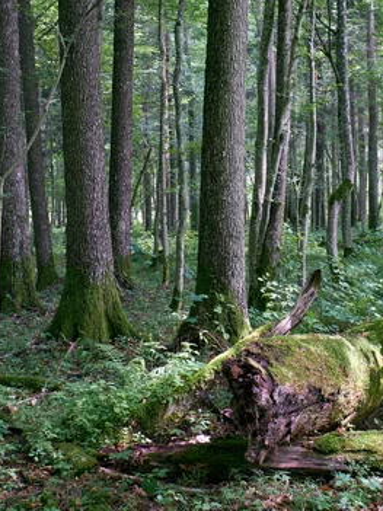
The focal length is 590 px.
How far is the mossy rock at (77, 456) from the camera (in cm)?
424.6
